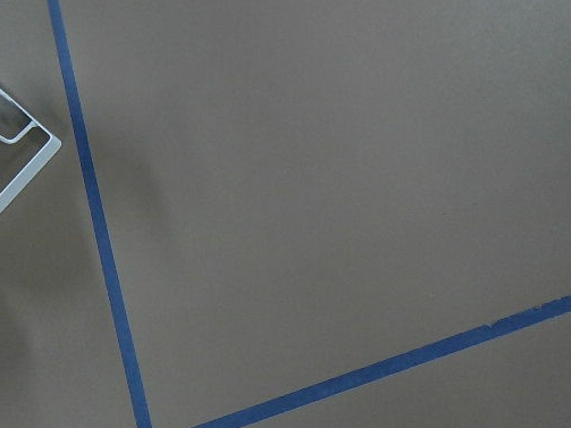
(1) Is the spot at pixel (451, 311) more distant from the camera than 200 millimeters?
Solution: yes
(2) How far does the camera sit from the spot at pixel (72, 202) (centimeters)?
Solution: 41
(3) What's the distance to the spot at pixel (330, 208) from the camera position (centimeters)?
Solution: 37
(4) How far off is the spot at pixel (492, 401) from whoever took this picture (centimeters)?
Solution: 32
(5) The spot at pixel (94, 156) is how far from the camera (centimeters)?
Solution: 41
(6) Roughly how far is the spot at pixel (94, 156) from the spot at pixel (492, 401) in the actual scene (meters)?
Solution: 0.33
